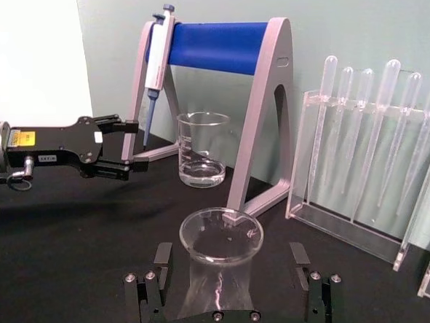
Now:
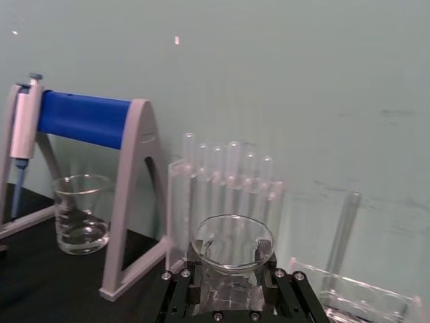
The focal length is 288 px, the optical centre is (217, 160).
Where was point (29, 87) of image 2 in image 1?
[163, 18]
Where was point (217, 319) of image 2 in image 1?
on the gripper
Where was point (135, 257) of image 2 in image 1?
[254, 194]
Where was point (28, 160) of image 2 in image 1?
[158, 92]
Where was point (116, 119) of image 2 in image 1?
[249, 43]
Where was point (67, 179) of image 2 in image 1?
[189, 115]
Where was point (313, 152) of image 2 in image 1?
out of view
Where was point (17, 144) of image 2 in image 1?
[150, 76]
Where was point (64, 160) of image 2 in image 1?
[183, 101]
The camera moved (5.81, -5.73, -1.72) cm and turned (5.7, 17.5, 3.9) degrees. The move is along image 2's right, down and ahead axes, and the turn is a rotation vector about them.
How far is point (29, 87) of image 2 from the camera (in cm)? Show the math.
Same point in image 1: (163, 18)
Lens distortion: small
Without the rotation = (163, 18) rotated by (-5.7, -17.5, -3.9) degrees = (58, 45)
Disparity in y = 45 - 87 = -42 px
Pixels from centre = 45 - 160 = -115 px
Depth = (focal length * move down - pixels from centre * move ahead) / disparity = (288 * (-5.73) - (-115) * (-1.72)) / (-42) = (-1650.24 - 197.8) / (-42) = -1848.04 / (-42) = 44.0 cm
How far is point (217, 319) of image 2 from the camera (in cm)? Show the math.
Same point in image 1: it moves with the camera, so can't triangulate
Depth by eye ≈ 10.3 cm
